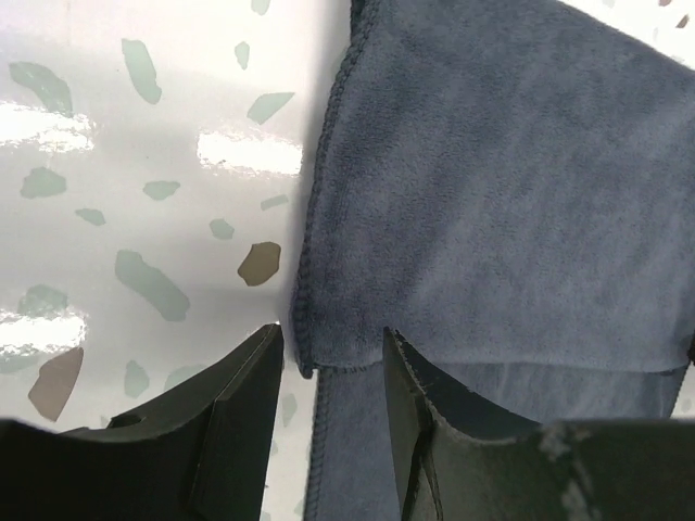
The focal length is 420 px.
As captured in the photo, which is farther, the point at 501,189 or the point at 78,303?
the point at 501,189

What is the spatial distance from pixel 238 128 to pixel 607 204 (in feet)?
0.671

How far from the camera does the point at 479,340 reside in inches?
8.66

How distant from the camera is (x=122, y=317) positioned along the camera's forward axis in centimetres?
14.7

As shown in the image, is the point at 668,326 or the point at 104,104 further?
the point at 668,326

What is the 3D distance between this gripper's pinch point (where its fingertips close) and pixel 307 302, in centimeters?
2.7

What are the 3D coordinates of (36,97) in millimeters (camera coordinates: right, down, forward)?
(-94, -49, 123)

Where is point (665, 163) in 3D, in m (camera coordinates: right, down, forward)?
(0.186, -0.060, 0.250)

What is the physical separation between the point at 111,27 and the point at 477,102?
0.141m

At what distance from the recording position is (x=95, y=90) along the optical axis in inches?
5.07

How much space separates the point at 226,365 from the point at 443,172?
0.419 feet

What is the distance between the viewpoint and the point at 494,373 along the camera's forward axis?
0.751 ft

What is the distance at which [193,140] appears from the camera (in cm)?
14.3

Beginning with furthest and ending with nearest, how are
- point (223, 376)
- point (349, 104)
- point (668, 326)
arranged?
point (668, 326), point (349, 104), point (223, 376)

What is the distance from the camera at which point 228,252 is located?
0.157 meters

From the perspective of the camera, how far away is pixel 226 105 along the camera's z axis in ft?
0.476

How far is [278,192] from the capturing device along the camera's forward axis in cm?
16.0

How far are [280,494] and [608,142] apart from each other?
24.4 cm

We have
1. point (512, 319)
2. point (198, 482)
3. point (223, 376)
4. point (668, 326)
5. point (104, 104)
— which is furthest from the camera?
point (668, 326)

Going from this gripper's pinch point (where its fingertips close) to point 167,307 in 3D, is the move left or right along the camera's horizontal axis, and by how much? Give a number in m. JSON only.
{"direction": "left", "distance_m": 0.059}

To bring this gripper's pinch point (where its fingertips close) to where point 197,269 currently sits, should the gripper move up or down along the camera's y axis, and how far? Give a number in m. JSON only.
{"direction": "up", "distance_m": 0.022}

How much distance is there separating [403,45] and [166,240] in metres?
0.117

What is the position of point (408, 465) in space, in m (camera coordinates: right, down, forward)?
(0.011, 0.041, 0.085)

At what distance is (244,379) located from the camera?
94mm

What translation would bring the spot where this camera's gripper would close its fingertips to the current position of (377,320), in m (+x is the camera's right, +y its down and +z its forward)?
(0.018, 0.000, 0.038)

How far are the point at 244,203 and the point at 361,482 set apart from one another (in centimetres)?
14.8

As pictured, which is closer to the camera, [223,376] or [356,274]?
[223,376]
